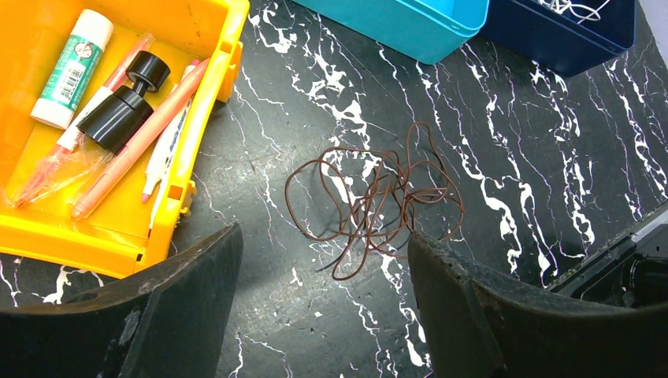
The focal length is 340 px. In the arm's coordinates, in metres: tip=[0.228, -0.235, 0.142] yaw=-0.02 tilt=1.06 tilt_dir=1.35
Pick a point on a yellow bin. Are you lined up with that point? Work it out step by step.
Yellow bin: at (105, 244)
Spot straight below the gripper: (269, 237)
Offset right in the image ≈ -0.102 m
Offset up in the image ≈ -0.006 m
Image right, in the arm's axes = (cos(yaw), sin(yaw)) = (cos(-0.02), sin(-0.02)) = (1.000, -0.020)
Image up, in the arm's axes = (-sin(yaw), cos(yaw)) = (0.020, 1.000)
Move = offset right * image right + offset up * image up = -0.102 * (1.000, -0.020) + (-0.006) * (0.020, 1.000) = (-0.102, -0.004) m
Target = tip + move = (0.228, -0.235) + (-0.102, -0.004) = (0.126, -0.239) m
Length of the move = sqrt((-0.102)^2 + (-0.004)^2) = 0.102 m
Lined up (within 0.02 m)? 0.102 >= 0.02, so no
